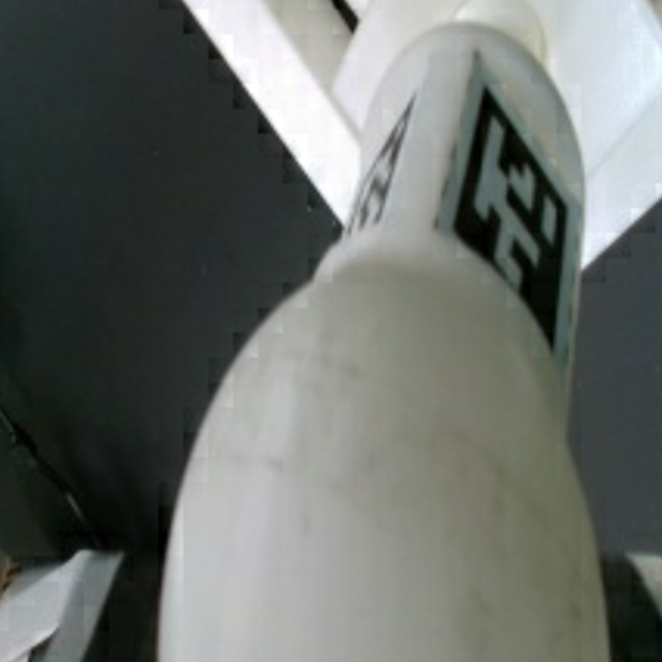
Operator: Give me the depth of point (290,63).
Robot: About 16.9 cm
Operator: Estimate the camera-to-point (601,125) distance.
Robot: About 14.9 cm
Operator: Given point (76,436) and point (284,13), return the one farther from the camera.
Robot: Point (76,436)
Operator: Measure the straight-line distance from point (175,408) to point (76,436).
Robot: About 9.7 cm
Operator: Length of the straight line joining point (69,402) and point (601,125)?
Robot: About 33.3 cm
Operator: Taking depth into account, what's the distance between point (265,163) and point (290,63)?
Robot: About 5.4 cm
